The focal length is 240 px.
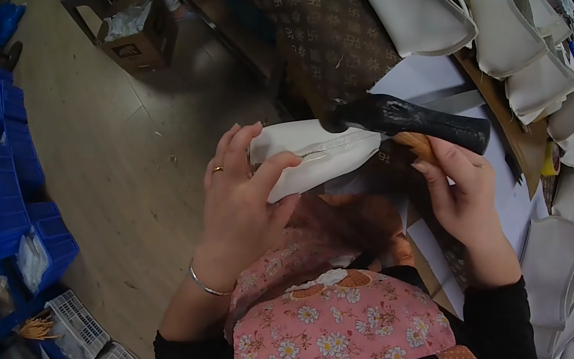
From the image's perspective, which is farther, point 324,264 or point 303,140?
point 324,264

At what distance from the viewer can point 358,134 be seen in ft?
0.897

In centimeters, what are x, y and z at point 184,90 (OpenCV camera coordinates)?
(-47.2, -40.6, 99.0)

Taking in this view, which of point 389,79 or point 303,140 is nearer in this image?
point 303,140

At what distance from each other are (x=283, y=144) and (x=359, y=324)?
0.684 ft

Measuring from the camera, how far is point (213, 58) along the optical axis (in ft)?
3.274

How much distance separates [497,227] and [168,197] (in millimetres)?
1113

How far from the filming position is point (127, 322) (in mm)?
995

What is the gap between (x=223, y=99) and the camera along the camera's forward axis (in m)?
1.013

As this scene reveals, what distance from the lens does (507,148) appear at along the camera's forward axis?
355mm

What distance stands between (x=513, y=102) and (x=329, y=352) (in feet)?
1.628

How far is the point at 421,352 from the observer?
164 millimetres

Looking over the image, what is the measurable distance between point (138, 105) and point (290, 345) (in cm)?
116.4

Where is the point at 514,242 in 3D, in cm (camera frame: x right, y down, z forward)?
(53.9, 14.8, 36.9)

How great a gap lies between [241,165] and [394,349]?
23.7 cm

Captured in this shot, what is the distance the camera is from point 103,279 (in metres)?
0.980

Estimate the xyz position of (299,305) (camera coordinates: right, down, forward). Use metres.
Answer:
(0.013, 0.136, 0.238)

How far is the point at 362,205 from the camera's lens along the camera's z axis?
58.3 centimetres

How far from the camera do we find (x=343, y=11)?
309 mm

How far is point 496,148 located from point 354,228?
372 millimetres

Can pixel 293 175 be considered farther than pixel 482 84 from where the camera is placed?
No
